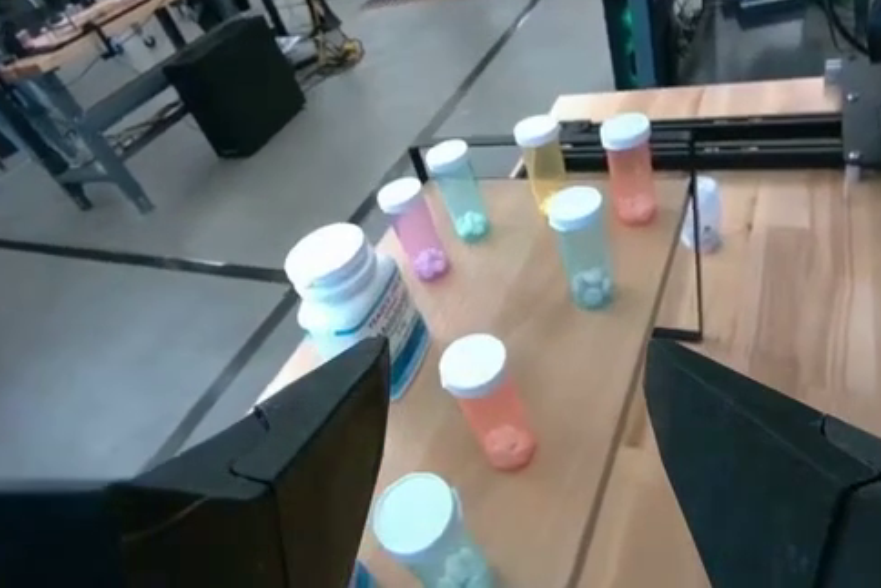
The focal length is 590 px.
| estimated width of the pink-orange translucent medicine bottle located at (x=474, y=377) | 2.2 cm. |
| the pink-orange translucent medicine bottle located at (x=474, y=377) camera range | 21.6 cm. |
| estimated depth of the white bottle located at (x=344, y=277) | 26.0 cm. |
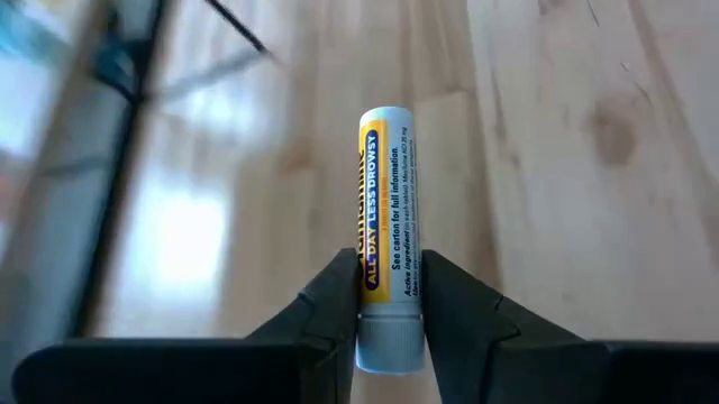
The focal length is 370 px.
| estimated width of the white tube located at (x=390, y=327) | 1.6 cm. |
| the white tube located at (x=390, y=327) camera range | 9.0 cm. |
